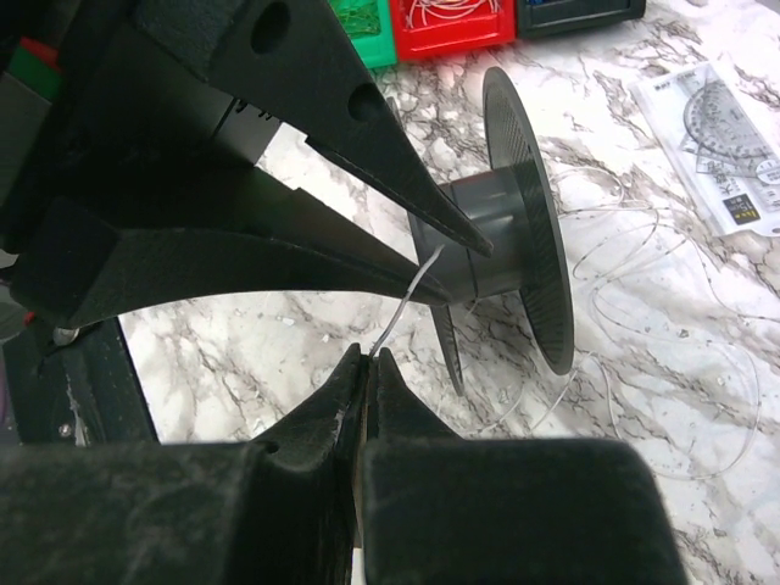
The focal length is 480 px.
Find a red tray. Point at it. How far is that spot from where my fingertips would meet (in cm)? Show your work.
Where the fingertips would meet: pixel (374, 358), depth ≈ 14.9 cm
Red tray: pixel (480, 29), depth ≈ 47.5 cm
Forward = object depth - fingertip depth = 47.5 - 14.9 = 32.6 cm
Right of the fingertips ≈ 9.3 cm
Down from the fingertips ≈ -28.6 cm
Total distance = √(forward² + right² + down²) = √(32.6² + 9.3² + (-28.6)²) = 44.4 cm
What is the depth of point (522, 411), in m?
0.369
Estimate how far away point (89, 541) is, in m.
0.030
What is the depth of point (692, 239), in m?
0.390
